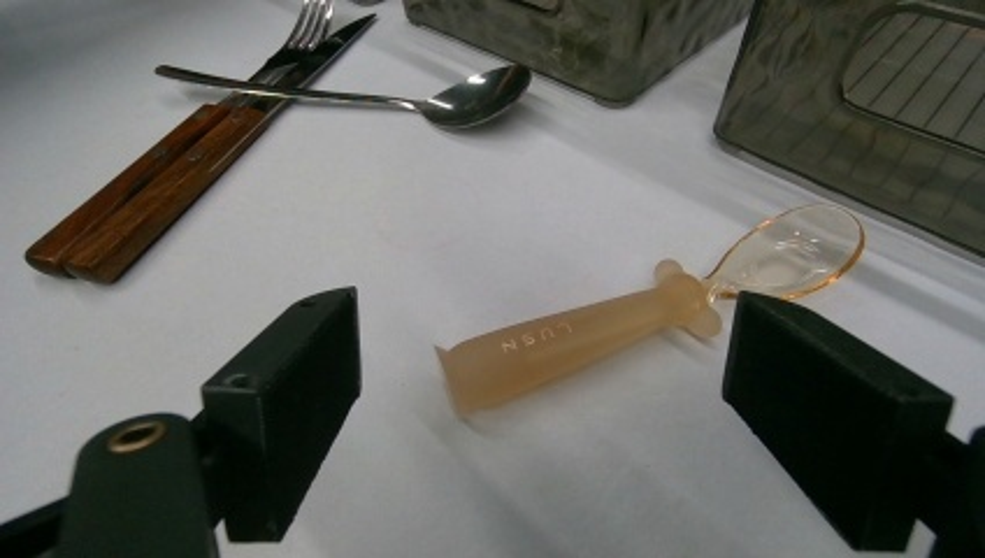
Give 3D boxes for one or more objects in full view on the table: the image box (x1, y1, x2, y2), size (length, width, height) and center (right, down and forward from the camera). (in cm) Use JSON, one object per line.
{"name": "beige plastic spoon", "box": [437, 205, 864, 416], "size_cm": [14.2, 2.7, 1.6], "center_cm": [5.4, 0.4, 14.5]}

